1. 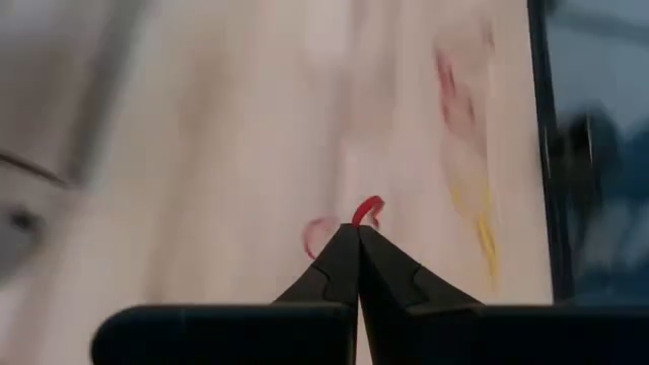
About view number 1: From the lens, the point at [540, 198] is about 29.8 cm away.
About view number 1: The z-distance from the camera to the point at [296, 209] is 27.1 cm.
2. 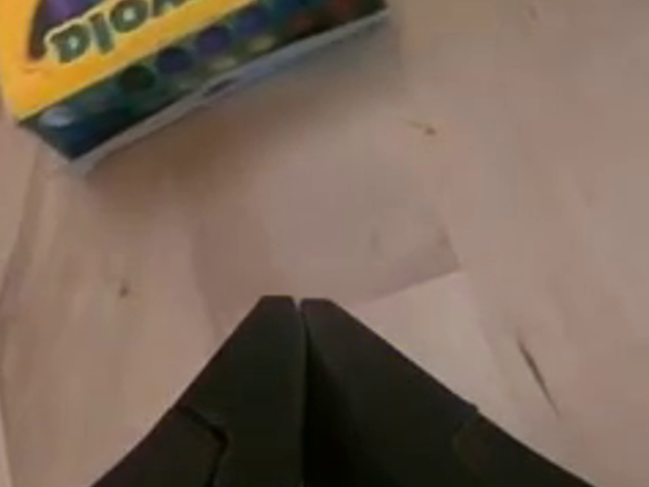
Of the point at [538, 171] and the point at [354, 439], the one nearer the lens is the point at [354, 439].
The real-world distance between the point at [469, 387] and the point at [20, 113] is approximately 9.2 cm.
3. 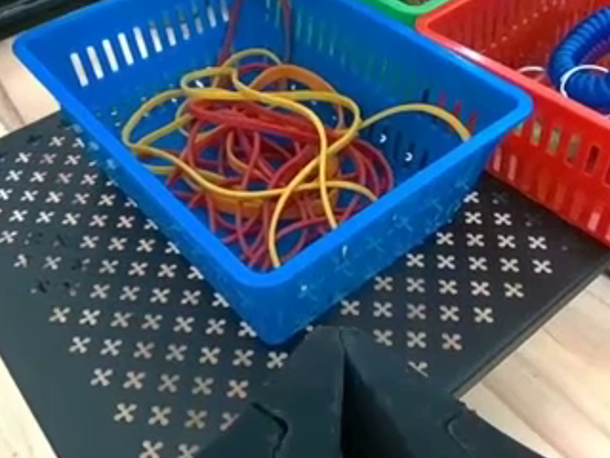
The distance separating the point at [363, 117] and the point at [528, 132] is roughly 6.7 cm.
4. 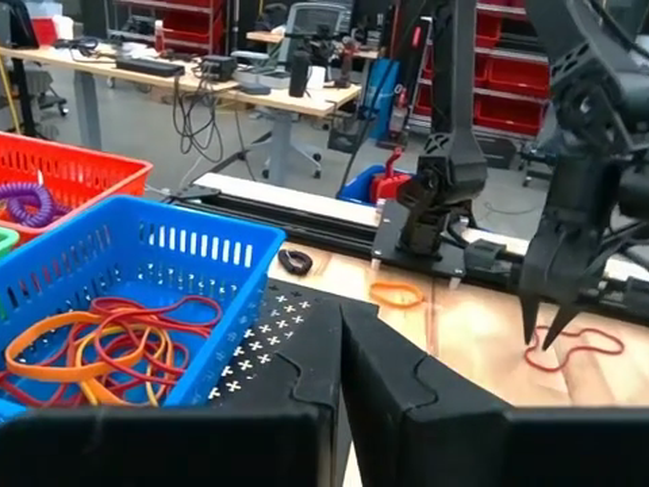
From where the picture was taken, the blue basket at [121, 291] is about 26.2 cm away.
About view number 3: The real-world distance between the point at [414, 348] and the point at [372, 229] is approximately 4.8 cm.
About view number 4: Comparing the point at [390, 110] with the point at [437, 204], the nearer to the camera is the point at [437, 204].
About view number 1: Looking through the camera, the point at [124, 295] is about 24.0 cm away.
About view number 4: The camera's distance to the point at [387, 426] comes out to 6.6 cm.
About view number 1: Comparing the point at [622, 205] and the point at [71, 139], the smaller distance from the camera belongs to the point at [71, 139].
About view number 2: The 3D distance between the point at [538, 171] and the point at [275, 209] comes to 4.8 cm.
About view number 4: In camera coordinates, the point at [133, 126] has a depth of 341.5 cm.
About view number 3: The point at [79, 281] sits 22.5 cm from the camera.
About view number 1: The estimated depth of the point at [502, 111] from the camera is 31.7 cm.
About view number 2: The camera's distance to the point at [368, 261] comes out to 16.1 cm.
